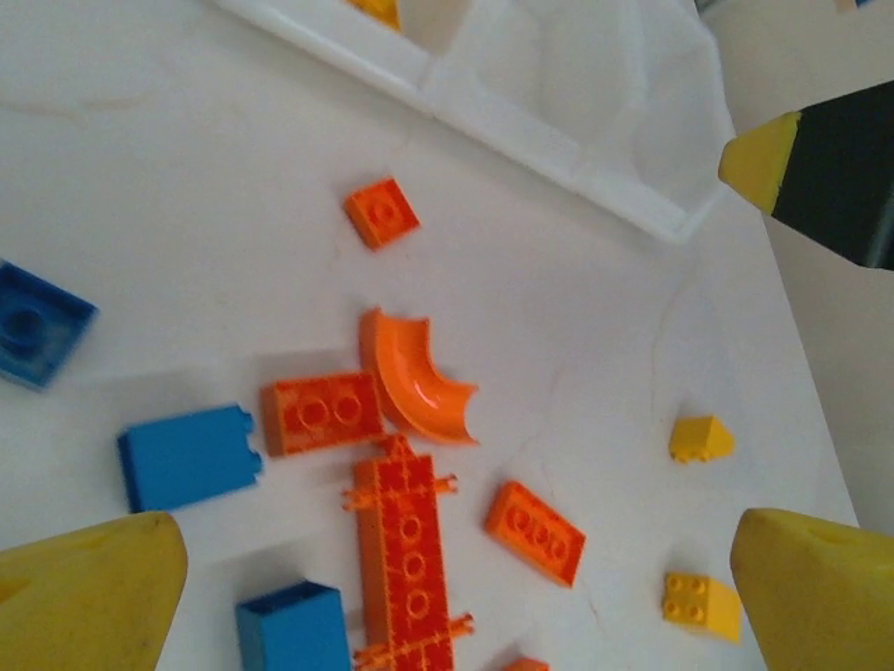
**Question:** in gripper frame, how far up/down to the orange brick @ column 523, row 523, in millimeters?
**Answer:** down 152

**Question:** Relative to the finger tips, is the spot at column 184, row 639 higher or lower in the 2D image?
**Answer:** lower

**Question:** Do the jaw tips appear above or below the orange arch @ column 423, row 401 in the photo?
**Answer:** below

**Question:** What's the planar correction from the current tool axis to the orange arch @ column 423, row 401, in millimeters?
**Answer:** left 15, down 79

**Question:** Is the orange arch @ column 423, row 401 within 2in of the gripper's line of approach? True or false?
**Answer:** false

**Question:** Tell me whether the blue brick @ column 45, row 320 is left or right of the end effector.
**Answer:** left

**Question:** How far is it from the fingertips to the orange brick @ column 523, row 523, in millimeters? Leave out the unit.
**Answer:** 222

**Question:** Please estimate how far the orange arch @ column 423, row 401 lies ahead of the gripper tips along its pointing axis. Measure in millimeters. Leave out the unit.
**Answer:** 167

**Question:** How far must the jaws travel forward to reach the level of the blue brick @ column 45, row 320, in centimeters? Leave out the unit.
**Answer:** 9.7

